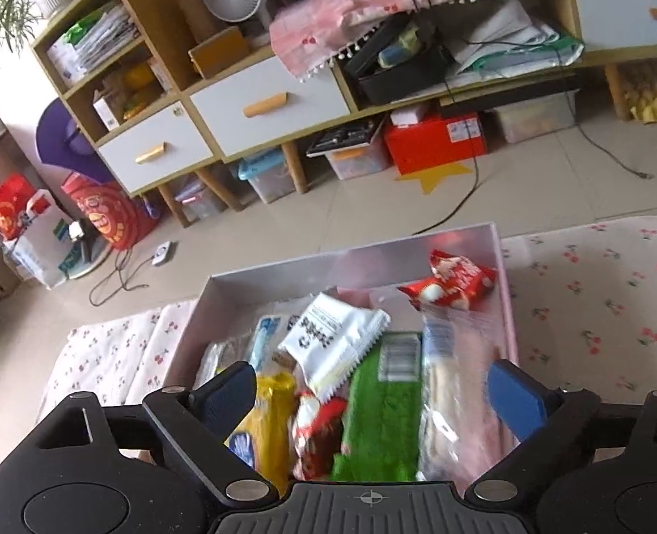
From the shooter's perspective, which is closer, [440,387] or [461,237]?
[440,387]

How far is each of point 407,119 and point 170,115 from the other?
609 millimetres

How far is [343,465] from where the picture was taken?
0.676 ft

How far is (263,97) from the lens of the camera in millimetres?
938

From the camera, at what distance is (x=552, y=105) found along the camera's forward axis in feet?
2.741

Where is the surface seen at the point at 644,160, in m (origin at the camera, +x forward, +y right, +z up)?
(0.711, 0.681, 0.236)

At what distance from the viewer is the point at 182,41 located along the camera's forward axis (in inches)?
37.58

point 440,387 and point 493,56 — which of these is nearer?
point 440,387

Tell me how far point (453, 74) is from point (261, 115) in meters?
0.462

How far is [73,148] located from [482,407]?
4.644 ft

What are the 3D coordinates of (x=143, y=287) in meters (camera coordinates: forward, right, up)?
(1.212, -0.571, -0.063)

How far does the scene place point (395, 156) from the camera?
39.10 inches

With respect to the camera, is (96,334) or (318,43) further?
(318,43)

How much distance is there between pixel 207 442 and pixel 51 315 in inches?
71.44

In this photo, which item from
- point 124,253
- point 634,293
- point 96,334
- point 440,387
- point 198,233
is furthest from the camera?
point 124,253

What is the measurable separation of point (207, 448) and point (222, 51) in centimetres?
101.7

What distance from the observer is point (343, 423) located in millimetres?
228

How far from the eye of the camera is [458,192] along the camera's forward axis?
0.901m

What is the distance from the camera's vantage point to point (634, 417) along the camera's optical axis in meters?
0.068

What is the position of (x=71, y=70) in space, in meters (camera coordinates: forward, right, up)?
(0.959, -0.755, 0.553)

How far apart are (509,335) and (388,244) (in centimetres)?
12.6

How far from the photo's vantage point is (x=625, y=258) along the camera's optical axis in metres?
0.259

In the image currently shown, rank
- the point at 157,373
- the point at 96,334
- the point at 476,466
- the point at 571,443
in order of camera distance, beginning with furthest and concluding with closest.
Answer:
the point at 96,334
the point at 157,373
the point at 476,466
the point at 571,443
